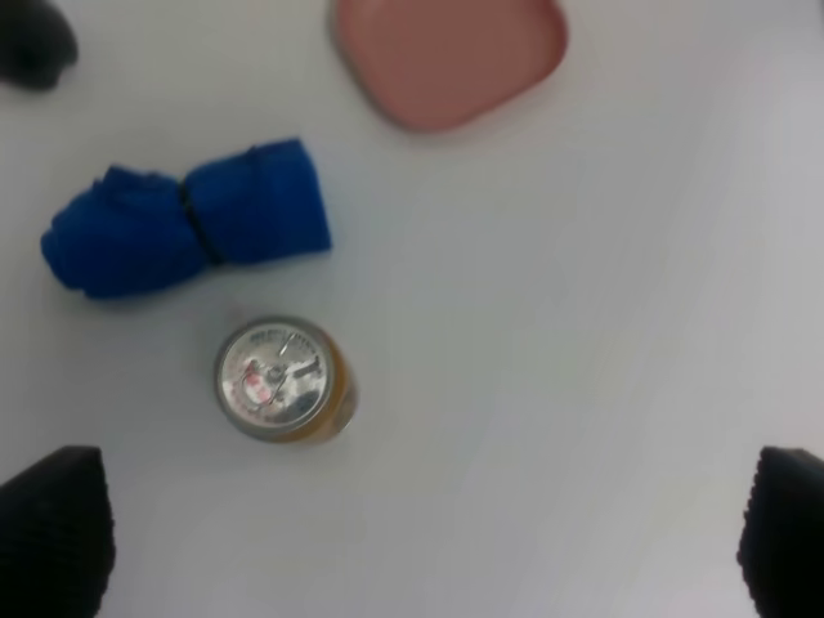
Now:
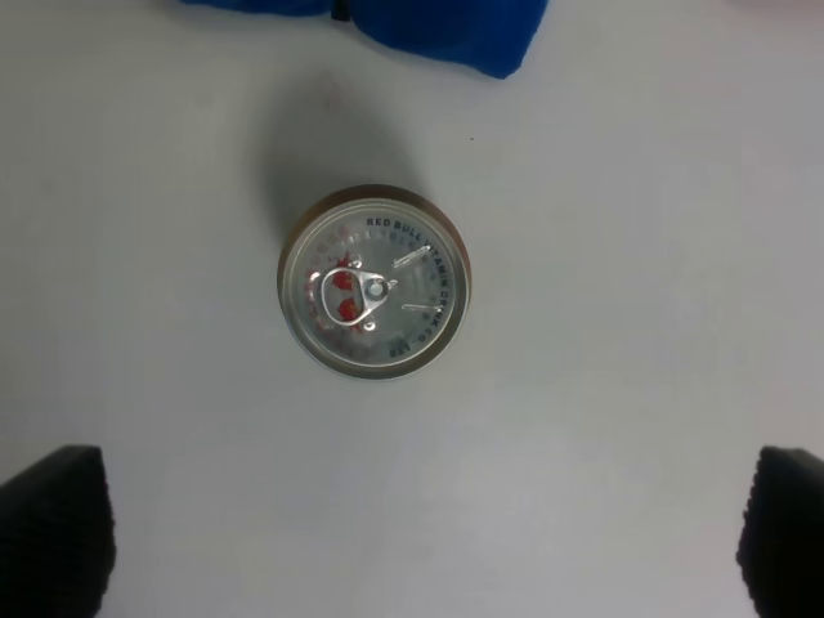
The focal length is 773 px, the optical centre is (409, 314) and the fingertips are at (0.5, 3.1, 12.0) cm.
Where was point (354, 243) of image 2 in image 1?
[250, 354]
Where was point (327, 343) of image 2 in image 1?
[258, 419]
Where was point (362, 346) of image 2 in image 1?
[281, 413]
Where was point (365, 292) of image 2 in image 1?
[269, 380]
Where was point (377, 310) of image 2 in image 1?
[281, 387]
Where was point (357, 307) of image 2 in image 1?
[268, 390]
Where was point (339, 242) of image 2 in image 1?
[240, 358]
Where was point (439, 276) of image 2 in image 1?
[308, 348]
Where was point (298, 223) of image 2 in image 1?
[216, 363]
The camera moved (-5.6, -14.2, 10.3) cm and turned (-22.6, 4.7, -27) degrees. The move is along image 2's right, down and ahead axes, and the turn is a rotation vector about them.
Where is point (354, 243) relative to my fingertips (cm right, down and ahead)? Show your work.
In image 1: (250, 354)
Lens distortion: small
Corrected for the turn = (250, 354) rotated by (22.6, -4.7, 27) degrees = (244, -56)
Parallax in y = -56 - 243 = -299 px
Pixels from centre = -56 - 314 = -370 px
Depth = (focal length * move down - pixels from centre * move ahead) / parallax = (773 * (-14.2) - (-370) * 10.3) / (-299) = (-10976.6 - (-3811)) / (-299) = -7165.6 / (-299) = 24.0 cm
Right of the camera = (x - centre x) * depth / focal length = (354 - 409) * 24.0 / 773 = -1.7 cm
Down from the camera = (y - centre y) * depth / focal length = (243 - 314) * 24.0 / 773 = -2.2 cm
Offset = (right, down, depth) - fingertips = (-1.7, -2.2, 24.0) - (0.5, 3.1, 12.0) = (-2.2, -5.3, 12.0) cm
Would the fingertips close on that exact spot? no
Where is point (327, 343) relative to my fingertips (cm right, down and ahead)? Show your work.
In image 1: (258, 419)
Lens distortion: small
Corrected for the turn = (258, 419) rotated by (22.6, -4.7, 27) degrees = (225, 16)
Parallax in y = 16 - 343 = -327 px
Pixels from centre = 16 - 314 = -298 px
Depth = (focal length * move down - pixels from centre * move ahead) / parallax = (773 * (-14.2) - (-298) * 10.3) / (-327) = (-10976.6 - (-3069.4)) / (-327) = -7907.2 / (-327) = 24.2 cm
Right of the camera = (x - centre x) * depth / focal length = (327 - 409) * 24.2 / 773 = -2.6 cm
Down from the camera = (y - centre y) * depth / focal length = (343 - 314) * 24.2 / 773 = 0.9 cm
Offset = (right, down, depth) - fingertips = (-2.6, 0.9, 24.2) - (0.5, 3.1, 12.0) = (-3.1, -2.2, 12.2) cm
Would the fingertips close on that exact spot? no
